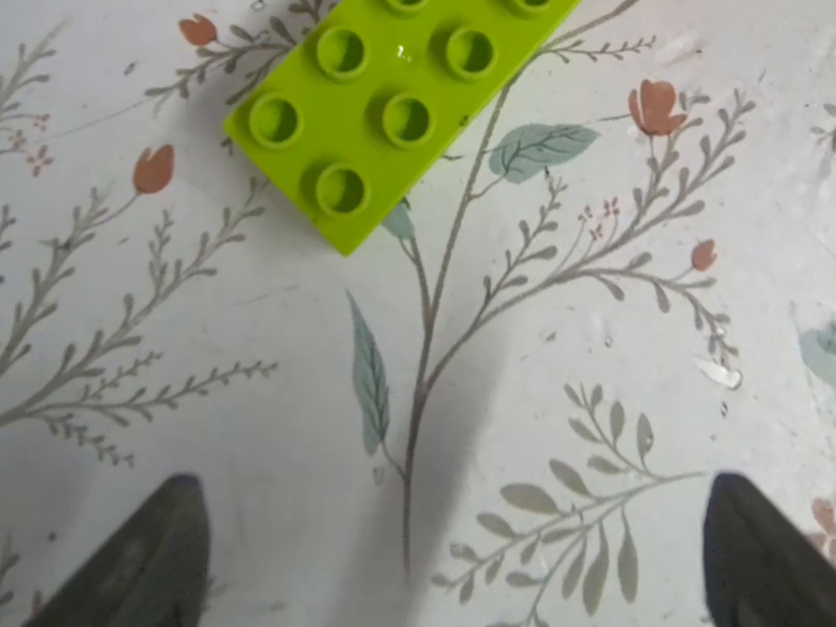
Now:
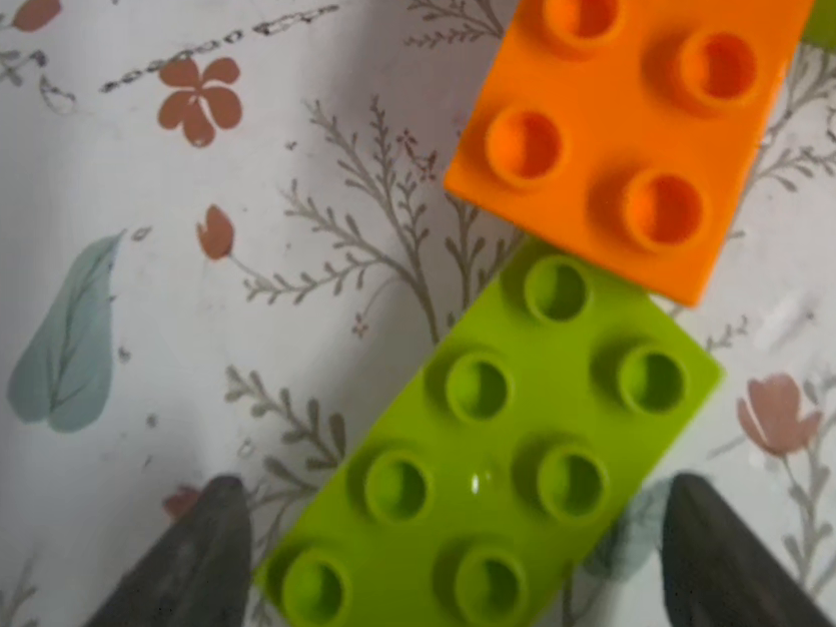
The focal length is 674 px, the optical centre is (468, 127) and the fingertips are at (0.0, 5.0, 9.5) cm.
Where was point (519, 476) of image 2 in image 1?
[433, 47]
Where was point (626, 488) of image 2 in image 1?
[511, 61]
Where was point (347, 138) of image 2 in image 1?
out of view
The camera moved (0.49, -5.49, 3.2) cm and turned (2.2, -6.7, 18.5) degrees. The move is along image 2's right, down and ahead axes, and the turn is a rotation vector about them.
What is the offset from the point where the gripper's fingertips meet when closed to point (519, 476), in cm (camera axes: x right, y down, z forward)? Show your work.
Match in image 1: (433, 47)
Lens distortion: small
Without the rotation = (433, 47) rotated by (-2.2, 6.7, -18.5) degrees = (491, 75)
Disparity in y = 75 - 476 = -401 px
Pixels from centre = 75 - 127 = -52 px
Depth = (focal length * move down - pixels from centre * move ahead) / disparity = (674 * (-5.49) - (-52) * 3.2) / (-401) = (-3700.26 - (-166.4)) / (-401) = -3533.86 / (-401) = 8.8 cm
Right of the camera: about 0.7 cm
Down from the camera: about 4.3 cm
Offset = (right, down, depth) - fingertips = (0.7, 4.3, 8.8) - (0.0, 5.0, 9.5) = (0.7, -0.7, -0.7) cm
Between the fingers? maybe
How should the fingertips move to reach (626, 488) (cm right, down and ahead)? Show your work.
Match in image 1: (511, 61)
Lens distortion: small
Without the rotation = (511, 61) rotated by (-2.2, 6.7, -18.5) degrees = (570, 63)
Disparity in y = 63 - 488 = -425 px
Pixels from centre = 63 - 127 = -64 px
Depth = (focal length * move down - pixels from centre * move ahead) / disparity = (674 * (-5.49) - (-64) * 3.2) / (-425) = (-3700.26 - (-204.8)) / (-425) = -3495.46 / (-425) = 8.2 cm
Right of the camera: about 2.0 cm
Down from the camera: about 4.2 cm
Offset = (right, down, depth) - fingertips = (2.0, 4.2, 8.2) - (0.0, 5.0, 9.5) = (2.0, -0.8, -1.3) cm
Between the fingers? maybe
